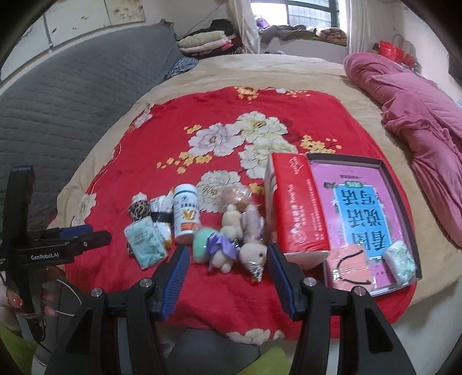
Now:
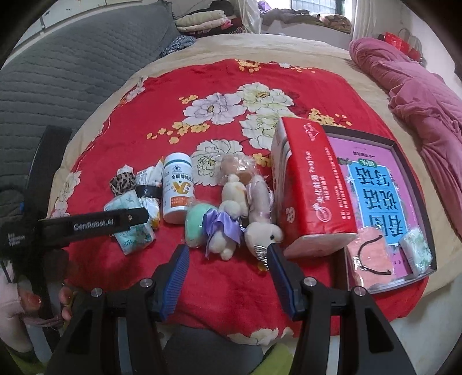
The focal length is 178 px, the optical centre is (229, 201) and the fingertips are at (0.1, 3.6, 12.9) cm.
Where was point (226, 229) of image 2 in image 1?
[225, 249]
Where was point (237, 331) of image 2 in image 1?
[234, 330]
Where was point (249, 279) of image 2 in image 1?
[244, 288]
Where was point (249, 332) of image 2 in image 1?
[244, 331]
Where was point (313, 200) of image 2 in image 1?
[292, 225]
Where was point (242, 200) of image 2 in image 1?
[238, 226]
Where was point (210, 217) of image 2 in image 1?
[212, 239]
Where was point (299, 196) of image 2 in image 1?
[281, 223]
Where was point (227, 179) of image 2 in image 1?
[226, 208]
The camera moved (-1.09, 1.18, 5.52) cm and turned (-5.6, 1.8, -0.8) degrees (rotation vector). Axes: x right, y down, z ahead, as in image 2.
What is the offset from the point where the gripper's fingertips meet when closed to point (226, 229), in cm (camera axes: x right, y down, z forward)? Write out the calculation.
Same point in image 1: (225, 249)
Lens distortion: small
Without the rotation = (225, 249) rotated by (5.6, -1.8, 0.8) degrees = (219, 231)
Shift in x = 219 - 226 = -7 px, too small to triangulate
Depth ≈ 18.2 cm
Right of the camera = (x - centre x) · depth / focal length = (226 - 229) · 18.2 / 178 = -0.3 cm
Down from the camera = (y - centre y) · depth / focal length = (229 - 201) · 18.2 / 178 = 2.9 cm
Offset = (right, down, depth) - fingertips = (-0.3, 2.9, 18.2) - (0.1, 3.6, 12.9) = (-0.4, -0.7, 5.3) cm
Between the fingers? no
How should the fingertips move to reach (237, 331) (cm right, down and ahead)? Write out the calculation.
Same point in image 1: (234, 330)
Lens distortion: too large to triangulate
Depth ≈ 16.4 cm
Right of the camera ≈ 1.0 cm
Down from the camera ≈ 15.0 cm
Offset = (right, down, depth) - fingertips = (1.0, 15.0, 16.4) - (0.1, 3.6, 12.9) = (0.9, 11.4, 3.5) cm
Between the fingers? no
